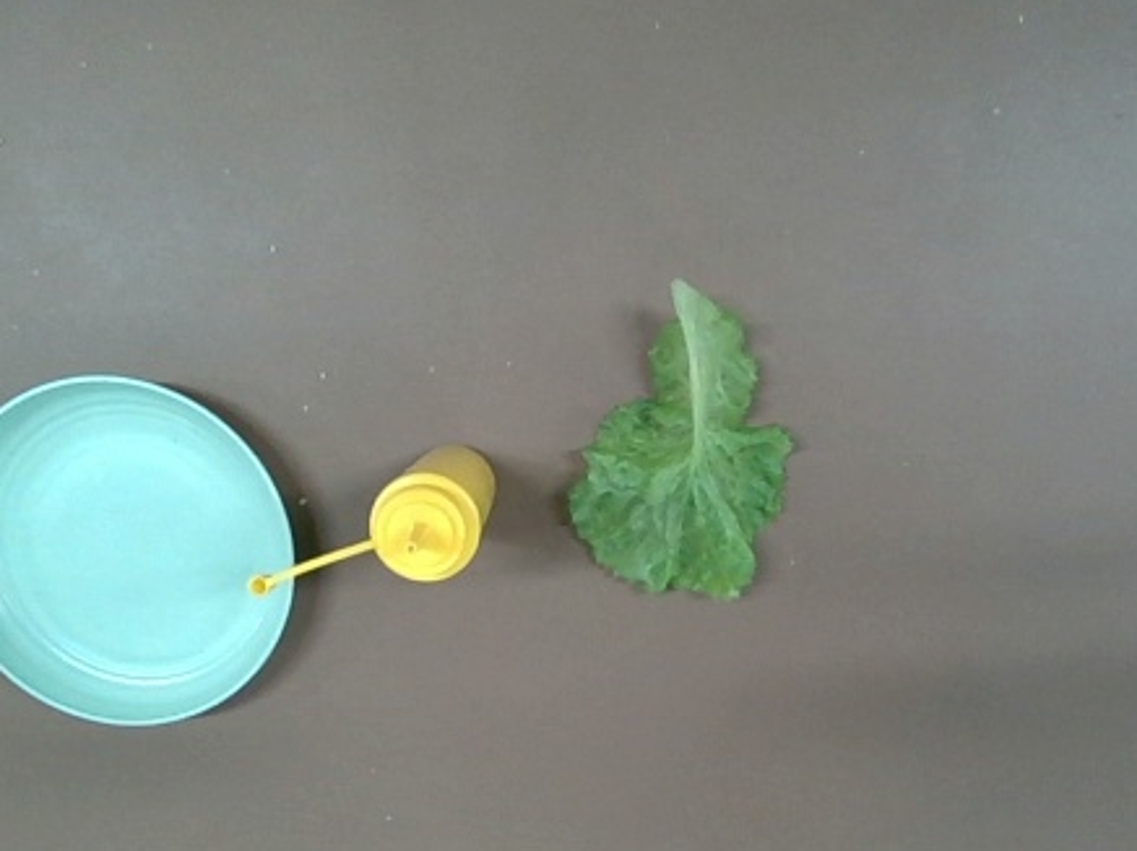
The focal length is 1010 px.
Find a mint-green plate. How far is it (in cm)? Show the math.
Position in the image: (110, 521)
Edge pixels: (117, 378), (117, 722)
Apparent span = 722 - 378 = 344 px
Real span: about 19.7 cm
Distance = focal length * real span / apparent span = 1010 * 19.7 / 344 = 57.8 cm
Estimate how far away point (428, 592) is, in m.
0.583
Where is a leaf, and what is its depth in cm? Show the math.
Position in the image: (677, 490)
Edge pixels: (632, 581), (753, 356)
Apparent span = sqrt((753 - 632)^2 + (581 - 356)^2) = 255 px
Real span: about 14.0 cm
Distance = focal length * real span / apparent span = 1010 * 14.0 / 255 = 55.5 cm
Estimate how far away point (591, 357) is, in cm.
55.5
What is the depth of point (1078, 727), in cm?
59.3
